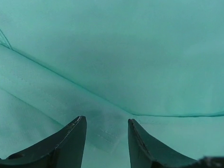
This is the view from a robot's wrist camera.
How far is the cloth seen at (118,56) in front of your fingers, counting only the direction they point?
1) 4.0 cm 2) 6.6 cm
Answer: 2
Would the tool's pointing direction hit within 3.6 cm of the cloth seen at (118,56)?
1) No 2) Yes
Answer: 2
